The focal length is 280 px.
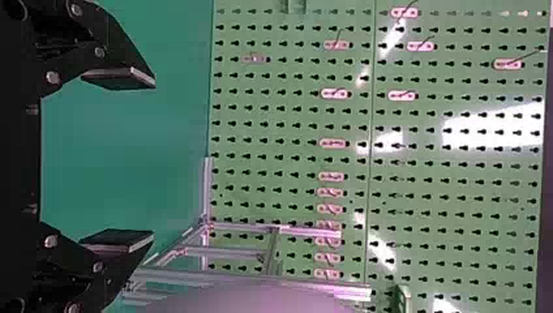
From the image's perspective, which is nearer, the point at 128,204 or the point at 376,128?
the point at 128,204

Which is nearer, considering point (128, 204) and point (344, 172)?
point (128, 204)

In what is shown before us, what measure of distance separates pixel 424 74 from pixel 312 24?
14.53 inches

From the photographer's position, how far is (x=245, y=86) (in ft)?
2.843

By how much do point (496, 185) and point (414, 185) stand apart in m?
0.238

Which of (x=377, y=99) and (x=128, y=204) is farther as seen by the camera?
(x=377, y=99)

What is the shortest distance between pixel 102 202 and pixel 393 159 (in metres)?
0.745

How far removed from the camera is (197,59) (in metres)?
0.776

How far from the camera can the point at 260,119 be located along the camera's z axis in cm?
86.5

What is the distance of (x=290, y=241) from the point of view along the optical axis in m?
0.865

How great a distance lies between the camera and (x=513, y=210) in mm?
821

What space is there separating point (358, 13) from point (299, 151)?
1.485 ft

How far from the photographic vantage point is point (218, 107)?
0.889 metres

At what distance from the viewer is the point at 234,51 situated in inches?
34.14

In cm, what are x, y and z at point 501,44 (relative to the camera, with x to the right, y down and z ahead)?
(66.3, -33.4, 81.9)

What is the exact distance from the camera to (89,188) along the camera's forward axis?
402mm

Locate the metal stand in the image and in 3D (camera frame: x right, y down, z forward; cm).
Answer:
(274, 231), at (-0.4, 20.8, 80.2)

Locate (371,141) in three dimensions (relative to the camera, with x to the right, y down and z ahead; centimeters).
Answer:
(28.6, -5.1, 84.5)
